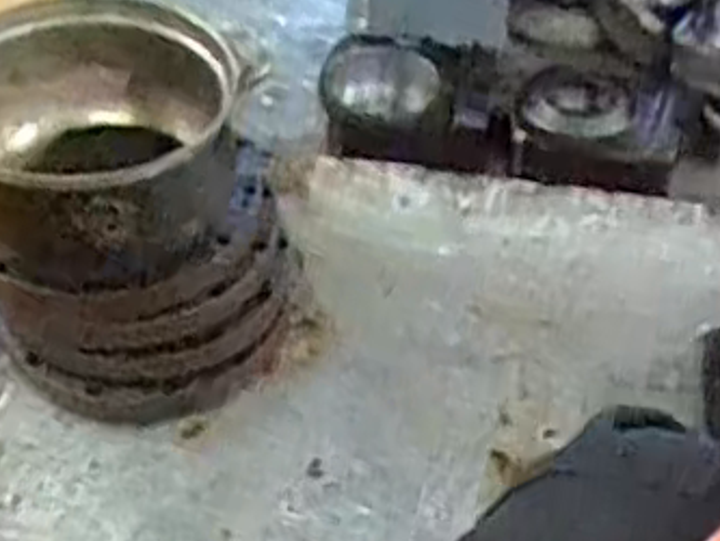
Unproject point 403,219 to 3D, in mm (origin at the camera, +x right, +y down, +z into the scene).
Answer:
(48, -56, 1330)

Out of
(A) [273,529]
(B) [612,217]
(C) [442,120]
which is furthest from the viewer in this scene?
(C) [442,120]

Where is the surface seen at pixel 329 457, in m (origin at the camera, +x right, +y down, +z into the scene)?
(-0.027, 0.172, 1.118)

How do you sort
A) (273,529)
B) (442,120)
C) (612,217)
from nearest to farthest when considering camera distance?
(273,529), (612,217), (442,120)

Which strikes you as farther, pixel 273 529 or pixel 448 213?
pixel 448 213

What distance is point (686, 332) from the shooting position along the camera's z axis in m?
1.22

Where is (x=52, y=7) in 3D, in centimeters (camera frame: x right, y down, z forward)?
(-26.4, -22.7, 108.9)

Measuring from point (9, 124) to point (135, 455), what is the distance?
326 mm

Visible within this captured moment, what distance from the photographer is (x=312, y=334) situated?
1.22m

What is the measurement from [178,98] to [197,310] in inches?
7.65

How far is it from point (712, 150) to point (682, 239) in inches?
11.39

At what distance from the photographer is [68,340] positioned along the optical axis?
1.09 m

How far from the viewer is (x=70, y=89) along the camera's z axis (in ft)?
3.69

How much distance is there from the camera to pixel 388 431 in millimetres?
1149

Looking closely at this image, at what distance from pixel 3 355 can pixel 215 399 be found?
19.6 cm

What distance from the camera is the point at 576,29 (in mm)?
1668

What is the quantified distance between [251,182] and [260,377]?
0.18 m

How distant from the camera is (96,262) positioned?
1047mm

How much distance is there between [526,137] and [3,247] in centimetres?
74.8

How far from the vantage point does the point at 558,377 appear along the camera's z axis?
122.4 cm

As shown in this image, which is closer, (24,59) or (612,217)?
(24,59)

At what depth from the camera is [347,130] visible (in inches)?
62.03
